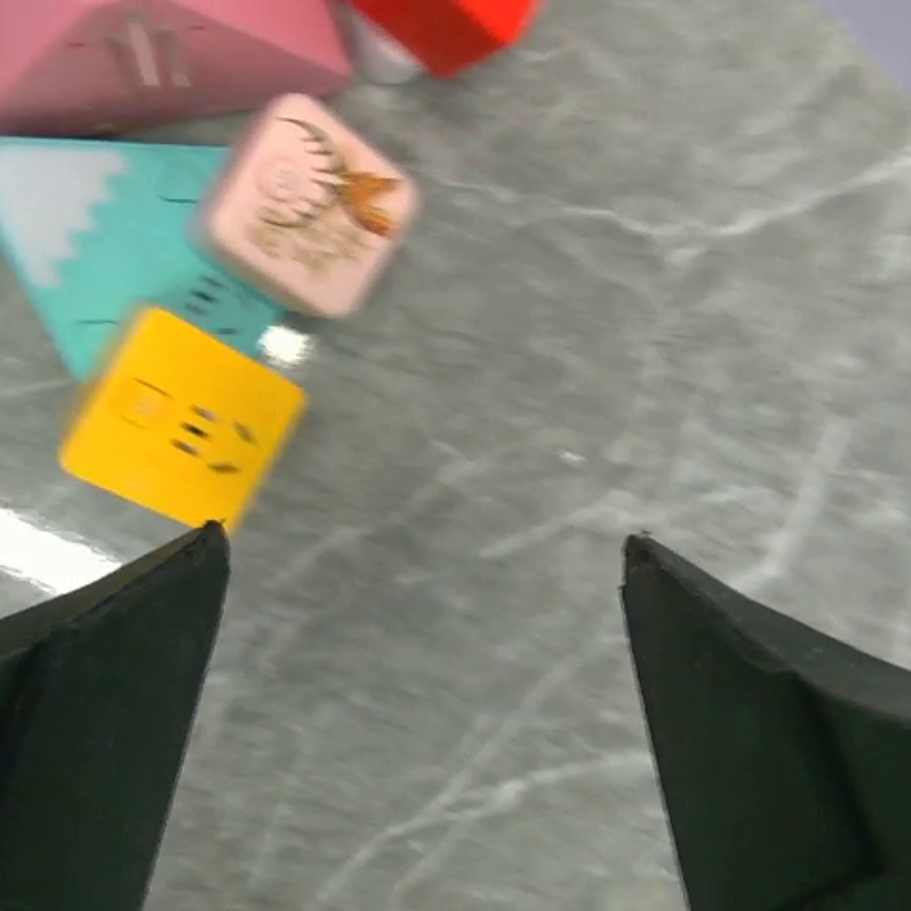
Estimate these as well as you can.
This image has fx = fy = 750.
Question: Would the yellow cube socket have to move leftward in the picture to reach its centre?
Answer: No.

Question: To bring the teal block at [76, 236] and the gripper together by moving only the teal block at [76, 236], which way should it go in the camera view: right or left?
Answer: Right.

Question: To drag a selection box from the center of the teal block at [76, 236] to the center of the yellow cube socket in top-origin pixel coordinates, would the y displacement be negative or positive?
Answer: Positive.

